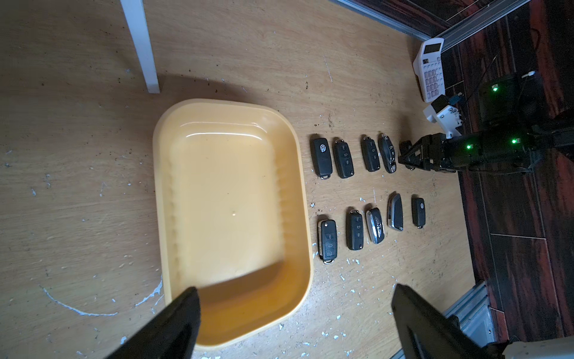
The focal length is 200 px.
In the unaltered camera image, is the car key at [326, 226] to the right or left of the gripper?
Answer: Right.
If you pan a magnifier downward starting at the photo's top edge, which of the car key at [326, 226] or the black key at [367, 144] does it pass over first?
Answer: The black key.
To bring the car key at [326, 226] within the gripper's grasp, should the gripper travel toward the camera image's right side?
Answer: Yes.
